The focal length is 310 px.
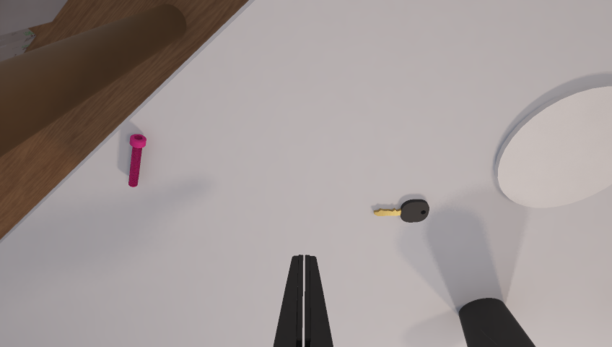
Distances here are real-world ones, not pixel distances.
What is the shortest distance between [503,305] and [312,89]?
0.289 m

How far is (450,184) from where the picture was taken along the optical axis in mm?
225

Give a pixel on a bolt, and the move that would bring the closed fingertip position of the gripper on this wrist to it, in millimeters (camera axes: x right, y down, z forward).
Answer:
(136, 157), offset (-112, -48, 71)

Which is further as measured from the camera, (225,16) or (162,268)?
(225,16)

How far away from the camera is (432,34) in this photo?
165 mm

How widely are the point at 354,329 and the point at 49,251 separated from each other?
0.308 m

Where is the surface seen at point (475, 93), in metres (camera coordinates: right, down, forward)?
(0.102, -0.048, 0.184)

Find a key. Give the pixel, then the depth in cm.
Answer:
[408,211], 23.5 cm

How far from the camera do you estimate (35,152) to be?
3.660 feet

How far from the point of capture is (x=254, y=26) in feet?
0.535

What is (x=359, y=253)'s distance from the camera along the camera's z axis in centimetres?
26.9

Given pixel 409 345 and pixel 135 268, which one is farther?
pixel 409 345

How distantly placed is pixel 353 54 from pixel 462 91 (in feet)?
0.232

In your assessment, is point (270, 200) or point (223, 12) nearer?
point (270, 200)

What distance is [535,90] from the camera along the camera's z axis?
0.183 metres

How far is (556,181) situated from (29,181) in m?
1.587

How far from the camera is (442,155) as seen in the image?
0.689ft

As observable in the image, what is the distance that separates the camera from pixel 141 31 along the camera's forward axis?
645 mm

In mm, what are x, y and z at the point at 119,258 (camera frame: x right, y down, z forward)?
(-166, 76, 274)
